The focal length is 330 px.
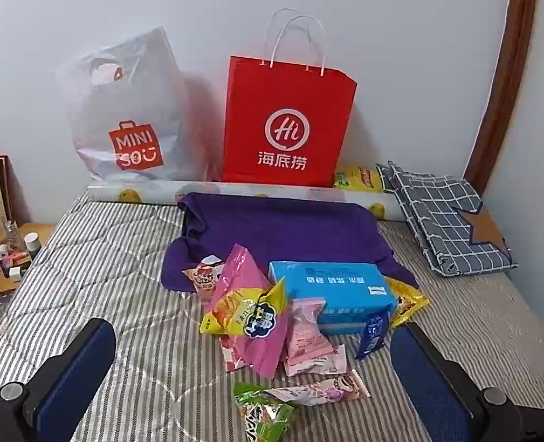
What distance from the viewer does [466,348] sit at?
40.5cm

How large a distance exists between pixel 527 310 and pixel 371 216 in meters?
0.390

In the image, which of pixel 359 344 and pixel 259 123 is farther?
pixel 259 123

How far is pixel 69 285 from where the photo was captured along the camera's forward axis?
0.397 metres

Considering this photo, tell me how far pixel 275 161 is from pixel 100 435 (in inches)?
21.90

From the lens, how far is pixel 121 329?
0.355 meters

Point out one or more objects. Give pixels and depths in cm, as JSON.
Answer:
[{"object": "striped tabletop", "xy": [148, 401], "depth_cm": 28.4}]

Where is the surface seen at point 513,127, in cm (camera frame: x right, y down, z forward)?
(64.5, -25.1, 68.5)

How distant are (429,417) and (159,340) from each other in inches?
13.51

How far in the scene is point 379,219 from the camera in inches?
27.54

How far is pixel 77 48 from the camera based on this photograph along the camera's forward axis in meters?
0.556

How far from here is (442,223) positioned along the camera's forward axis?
0.651m

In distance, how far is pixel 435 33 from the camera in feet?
2.054

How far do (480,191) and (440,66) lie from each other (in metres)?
0.378

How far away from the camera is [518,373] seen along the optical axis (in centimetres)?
36.5

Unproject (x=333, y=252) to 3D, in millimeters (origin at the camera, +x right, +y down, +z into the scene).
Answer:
(105, 53, 559)

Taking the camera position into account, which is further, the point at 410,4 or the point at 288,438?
the point at 410,4

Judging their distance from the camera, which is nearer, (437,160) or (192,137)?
(192,137)
